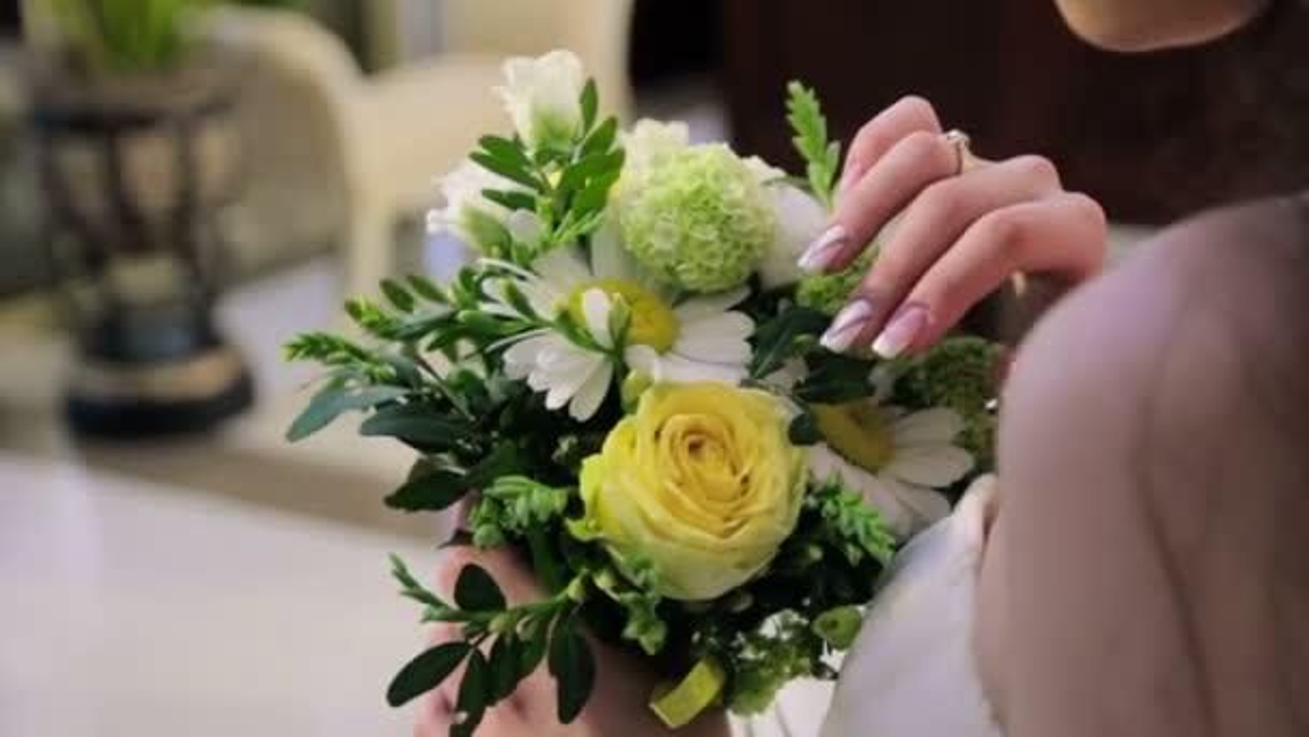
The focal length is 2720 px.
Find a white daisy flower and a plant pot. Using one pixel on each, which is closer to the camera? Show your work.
White daisy flower: at (646, 335), depth ~ 70.7 cm
Plant pot: at (141, 242), depth ~ 203.1 cm
Compare the depths: 70.7 < 203.1
Closer to the camera: white daisy flower
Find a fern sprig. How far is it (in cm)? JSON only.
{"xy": [812, 141], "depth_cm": 75.0}
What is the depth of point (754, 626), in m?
0.707
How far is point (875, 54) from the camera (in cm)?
233.2
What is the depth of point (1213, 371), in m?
0.528
